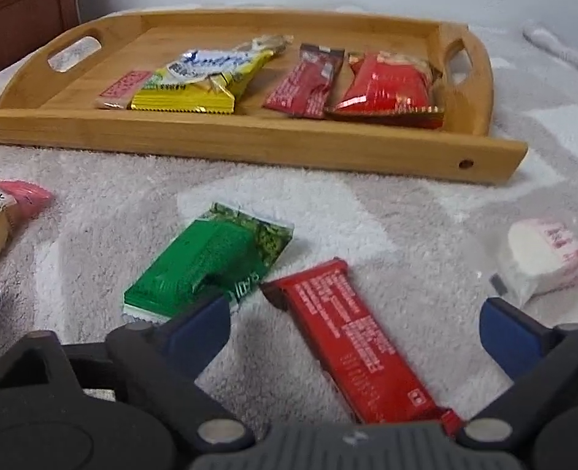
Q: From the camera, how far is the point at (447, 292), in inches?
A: roughly 7.3 inches
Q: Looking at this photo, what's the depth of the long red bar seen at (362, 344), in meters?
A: roughly 0.158 meters
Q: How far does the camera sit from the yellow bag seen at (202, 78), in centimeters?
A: roughly 28.6 centimeters
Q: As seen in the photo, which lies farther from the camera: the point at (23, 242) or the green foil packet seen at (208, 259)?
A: the point at (23, 242)
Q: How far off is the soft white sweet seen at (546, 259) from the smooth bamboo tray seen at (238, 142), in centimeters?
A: roughly 16.6 centimeters
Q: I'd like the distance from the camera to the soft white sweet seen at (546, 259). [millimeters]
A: roughly 171 millimeters
